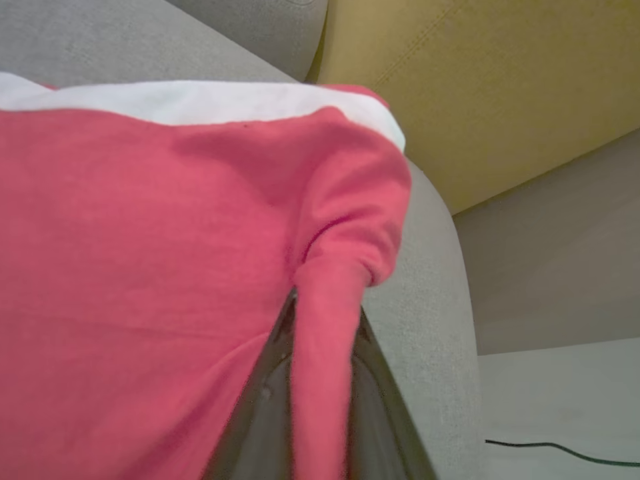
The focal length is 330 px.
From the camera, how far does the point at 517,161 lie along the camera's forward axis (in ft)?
1.418

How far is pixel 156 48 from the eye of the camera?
0.209m

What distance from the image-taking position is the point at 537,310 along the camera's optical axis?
0.432 meters

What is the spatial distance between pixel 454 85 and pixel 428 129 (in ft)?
0.181

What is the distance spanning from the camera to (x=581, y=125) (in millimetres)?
379

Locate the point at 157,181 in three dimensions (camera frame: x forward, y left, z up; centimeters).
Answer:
(17.1, 8.4, 3.0)

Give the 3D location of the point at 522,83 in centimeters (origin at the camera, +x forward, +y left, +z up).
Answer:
(34.0, -20.4, 15.8)

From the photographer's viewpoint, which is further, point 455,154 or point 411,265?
point 455,154

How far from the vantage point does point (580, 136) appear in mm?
394

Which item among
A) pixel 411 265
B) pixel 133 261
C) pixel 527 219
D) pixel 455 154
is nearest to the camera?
pixel 133 261

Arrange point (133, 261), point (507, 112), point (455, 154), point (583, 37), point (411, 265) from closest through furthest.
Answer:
point (133, 261) → point (411, 265) → point (583, 37) → point (507, 112) → point (455, 154)

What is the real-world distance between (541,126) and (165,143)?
0.401 meters

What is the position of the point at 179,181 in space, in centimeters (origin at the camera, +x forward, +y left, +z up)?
(17.5, 7.4, 3.1)

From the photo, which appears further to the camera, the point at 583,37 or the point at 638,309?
the point at 638,309

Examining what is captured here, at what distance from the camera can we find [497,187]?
48.2cm

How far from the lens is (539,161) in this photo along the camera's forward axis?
432 millimetres

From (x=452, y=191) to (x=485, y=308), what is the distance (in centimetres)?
18.5

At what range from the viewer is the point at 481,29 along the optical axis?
0.307 m

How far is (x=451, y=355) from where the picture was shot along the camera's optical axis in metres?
0.253

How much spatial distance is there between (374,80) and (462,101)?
0.098 m

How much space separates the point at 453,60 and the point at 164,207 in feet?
1.019

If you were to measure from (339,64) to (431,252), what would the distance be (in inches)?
10.58
